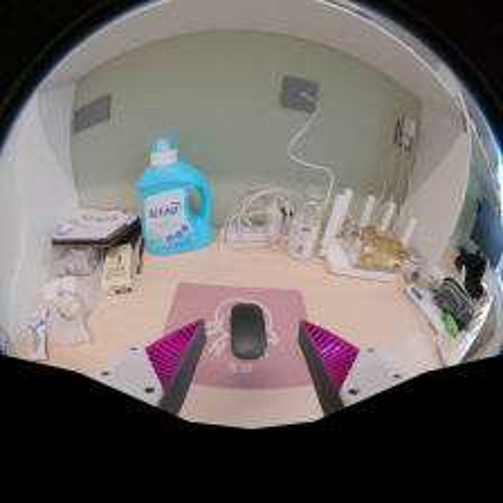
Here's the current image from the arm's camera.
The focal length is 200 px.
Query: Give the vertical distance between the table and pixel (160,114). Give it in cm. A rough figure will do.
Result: ~34 cm
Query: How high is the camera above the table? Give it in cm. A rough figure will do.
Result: ~31 cm
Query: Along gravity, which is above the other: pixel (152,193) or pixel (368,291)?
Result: Pixel (152,193)
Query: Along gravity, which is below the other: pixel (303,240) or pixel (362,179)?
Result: Pixel (303,240)
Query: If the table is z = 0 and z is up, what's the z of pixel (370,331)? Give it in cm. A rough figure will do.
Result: ~0 cm
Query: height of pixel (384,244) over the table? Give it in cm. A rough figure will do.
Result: ~10 cm
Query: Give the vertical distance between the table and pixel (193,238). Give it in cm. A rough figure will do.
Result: ~3 cm
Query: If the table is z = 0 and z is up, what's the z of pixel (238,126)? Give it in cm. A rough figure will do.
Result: ~30 cm
